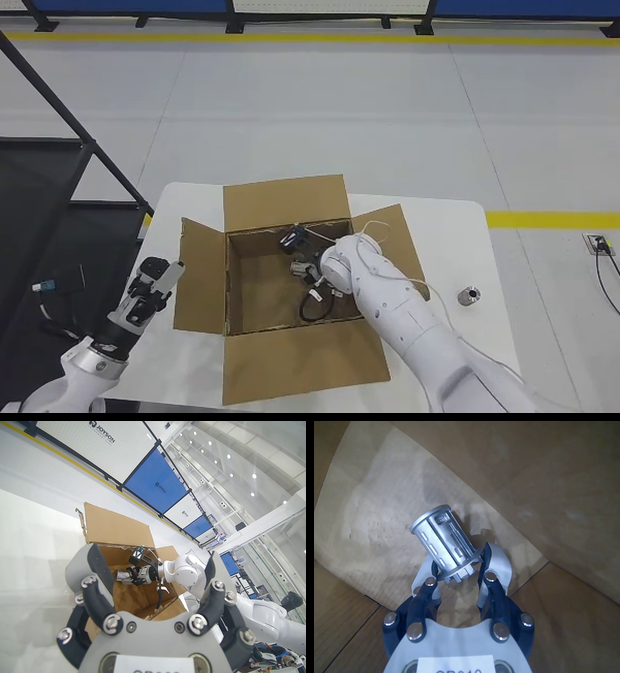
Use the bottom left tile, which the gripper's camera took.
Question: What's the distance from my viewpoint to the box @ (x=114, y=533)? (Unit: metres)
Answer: ~0.37 m

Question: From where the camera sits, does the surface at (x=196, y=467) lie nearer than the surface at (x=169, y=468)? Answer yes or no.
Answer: no

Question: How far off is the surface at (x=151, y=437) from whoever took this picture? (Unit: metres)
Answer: ~1.76 m

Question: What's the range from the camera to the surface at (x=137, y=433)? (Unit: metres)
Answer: ~1.66 m

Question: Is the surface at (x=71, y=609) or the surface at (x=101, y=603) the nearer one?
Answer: the surface at (x=101, y=603)

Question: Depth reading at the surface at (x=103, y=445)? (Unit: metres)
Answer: ~1.67 m

